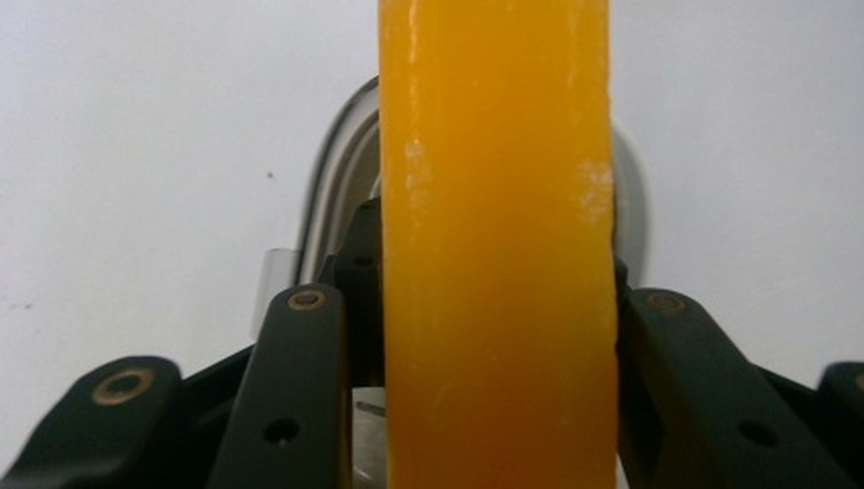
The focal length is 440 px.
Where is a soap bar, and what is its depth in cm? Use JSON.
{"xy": [496, 166], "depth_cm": 6.9}
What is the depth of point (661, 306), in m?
0.076
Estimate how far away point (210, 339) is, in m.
0.162
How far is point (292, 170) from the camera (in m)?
0.166
